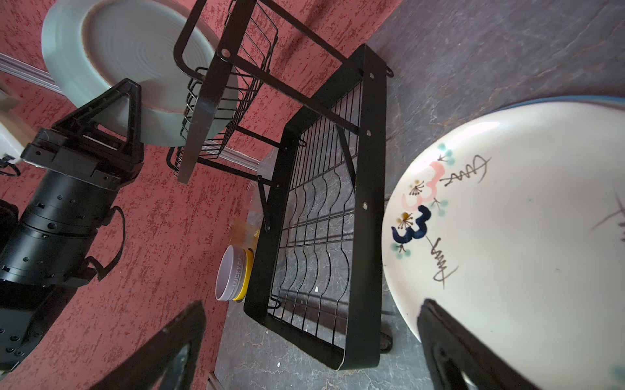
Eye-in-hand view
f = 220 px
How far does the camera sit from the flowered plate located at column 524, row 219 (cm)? About 17 centimetres
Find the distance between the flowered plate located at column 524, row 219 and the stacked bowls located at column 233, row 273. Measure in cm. About 46 centimetres
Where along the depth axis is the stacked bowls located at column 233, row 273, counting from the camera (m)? About 0.47 metres
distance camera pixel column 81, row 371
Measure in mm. About 561 millimetres
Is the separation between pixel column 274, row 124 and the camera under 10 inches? No
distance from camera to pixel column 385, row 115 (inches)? About 13 inches
